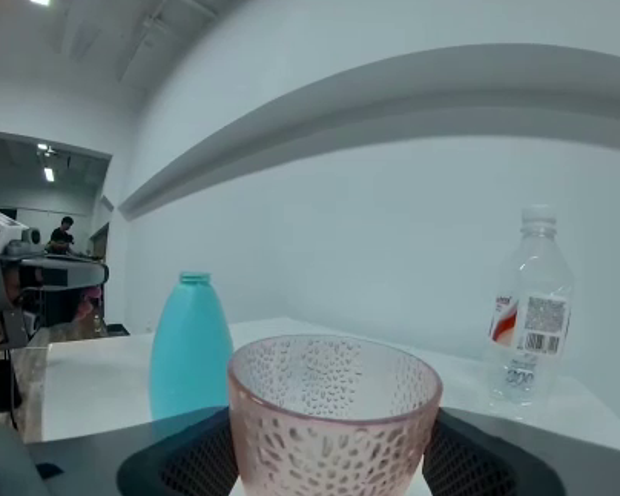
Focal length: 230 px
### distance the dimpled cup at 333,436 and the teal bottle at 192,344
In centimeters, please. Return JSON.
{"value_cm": 15.3}

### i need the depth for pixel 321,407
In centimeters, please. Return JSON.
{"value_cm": 9.0}

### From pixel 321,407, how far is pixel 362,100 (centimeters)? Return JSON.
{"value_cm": 86.4}

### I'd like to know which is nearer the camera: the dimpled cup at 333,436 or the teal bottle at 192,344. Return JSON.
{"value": "dimpled cup"}

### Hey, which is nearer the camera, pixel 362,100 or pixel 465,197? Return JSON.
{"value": "pixel 465,197"}

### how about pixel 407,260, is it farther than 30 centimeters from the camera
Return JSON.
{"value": true}

